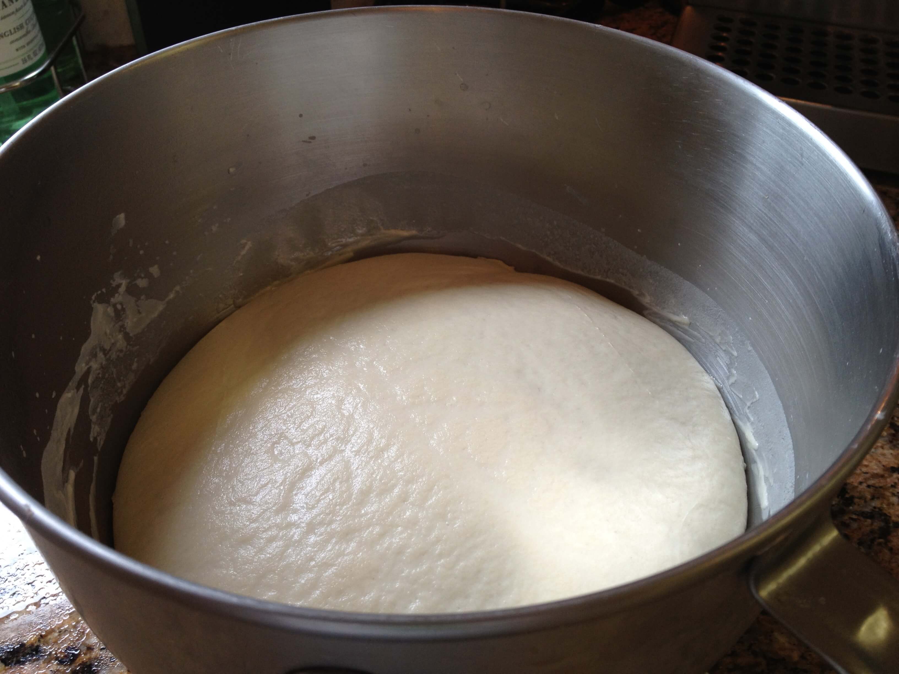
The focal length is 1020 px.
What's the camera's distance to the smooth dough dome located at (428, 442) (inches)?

12.0 in

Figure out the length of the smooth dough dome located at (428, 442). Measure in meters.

0.185 m

